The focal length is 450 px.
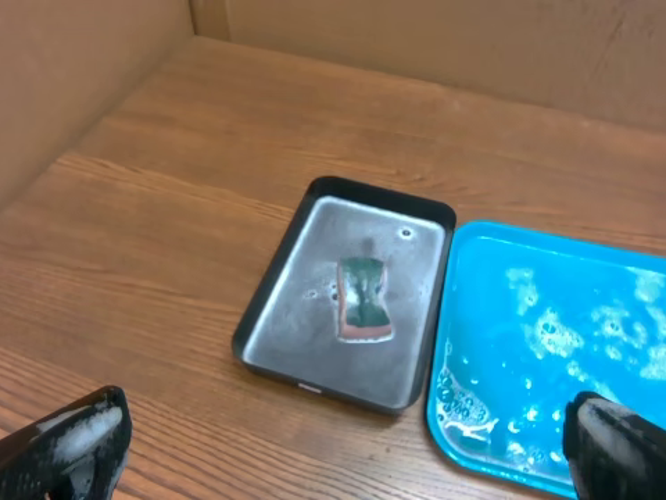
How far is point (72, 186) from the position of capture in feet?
2.019

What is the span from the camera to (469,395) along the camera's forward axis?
0.443 metres

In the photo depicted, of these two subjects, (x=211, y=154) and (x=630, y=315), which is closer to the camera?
(x=630, y=315)

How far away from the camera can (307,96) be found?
75.7 cm

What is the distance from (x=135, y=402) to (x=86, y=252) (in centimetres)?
20.9

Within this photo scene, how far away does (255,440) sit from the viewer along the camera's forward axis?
0.417 meters

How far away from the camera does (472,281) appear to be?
0.527 meters

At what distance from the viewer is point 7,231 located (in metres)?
0.565

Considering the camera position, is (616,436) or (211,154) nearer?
(616,436)

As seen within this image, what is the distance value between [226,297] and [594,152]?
0.589 meters

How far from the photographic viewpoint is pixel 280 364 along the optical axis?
45.5 cm

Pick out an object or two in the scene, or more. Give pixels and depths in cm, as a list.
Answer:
- sponge (365,295): 50.4 cm

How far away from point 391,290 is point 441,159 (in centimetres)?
25.4

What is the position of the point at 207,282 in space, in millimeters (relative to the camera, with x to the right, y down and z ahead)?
(-144, 37, 523)

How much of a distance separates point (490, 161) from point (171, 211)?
45.6cm

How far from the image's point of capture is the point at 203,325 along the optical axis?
0.489 meters

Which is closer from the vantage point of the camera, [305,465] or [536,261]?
[305,465]

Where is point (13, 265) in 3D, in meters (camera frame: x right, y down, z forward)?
(-0.372, 0.019, 0.533)
